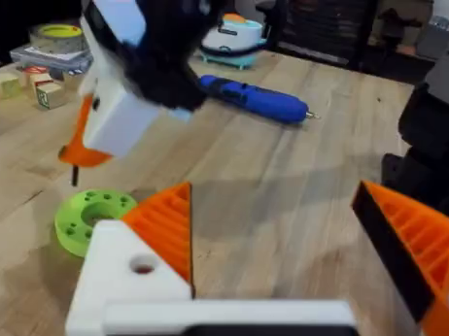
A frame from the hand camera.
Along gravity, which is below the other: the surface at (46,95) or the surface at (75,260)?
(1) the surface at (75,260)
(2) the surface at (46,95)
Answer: 1
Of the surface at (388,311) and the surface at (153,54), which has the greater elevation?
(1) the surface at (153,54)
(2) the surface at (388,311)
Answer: 1
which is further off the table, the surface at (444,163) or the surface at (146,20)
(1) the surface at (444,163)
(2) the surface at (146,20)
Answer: 2
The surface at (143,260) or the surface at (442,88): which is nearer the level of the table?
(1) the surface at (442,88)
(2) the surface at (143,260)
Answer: 1
